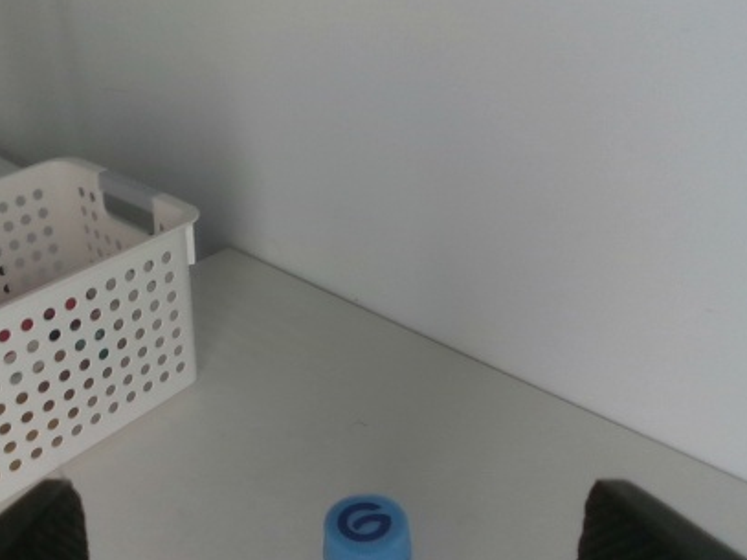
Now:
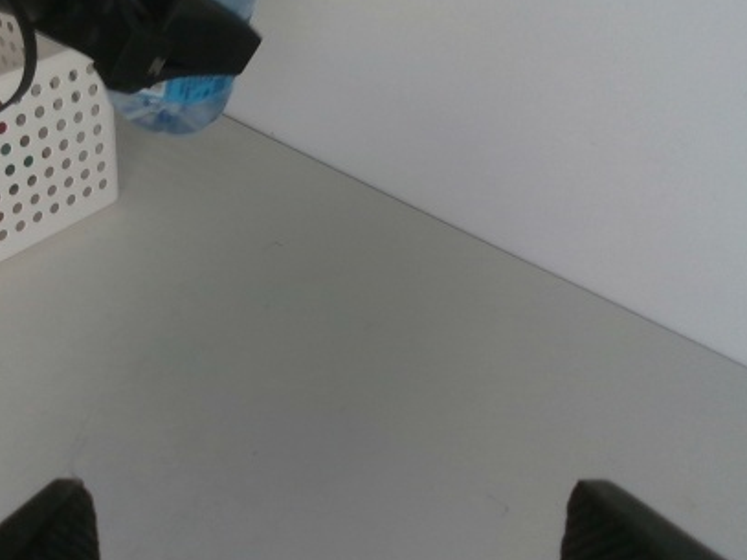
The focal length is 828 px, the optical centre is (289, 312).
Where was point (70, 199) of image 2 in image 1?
[147, 386]
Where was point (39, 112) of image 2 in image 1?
[114, 306]
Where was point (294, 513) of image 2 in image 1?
out of view
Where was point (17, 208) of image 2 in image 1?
[92, 401]
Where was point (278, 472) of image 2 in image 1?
out of view
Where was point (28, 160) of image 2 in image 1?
[103, 353]
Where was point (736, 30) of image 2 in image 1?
out of view
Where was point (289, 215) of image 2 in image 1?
[377, 390]
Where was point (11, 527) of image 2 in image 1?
on the gripper
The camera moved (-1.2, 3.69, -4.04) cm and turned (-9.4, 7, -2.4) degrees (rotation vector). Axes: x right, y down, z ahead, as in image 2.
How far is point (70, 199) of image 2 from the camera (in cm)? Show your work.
In image 1: (147, 386)
Lens distortion: small
Corrected for the turn = (147, 386) rotated by (9.4, -7, 2.4) degrees = (40, 242)
Shift in y = 242 − 199 = 43 px
Pixels from centre = 242 − 312 = -70 px
Depth = (focal length × move down − pixels from centre × move ahead) ÷ shift = (828 × 3.69 − (-70) × (-4.04)) ÷ 43 = (3055.32 − 282.8) ÷ 43 = 2772.52 ÷ 43 = 64.5 cm
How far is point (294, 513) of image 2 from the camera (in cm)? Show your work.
In image 1: out of view, so can't triangulate
Estimated depth ≈ 48.3 cm
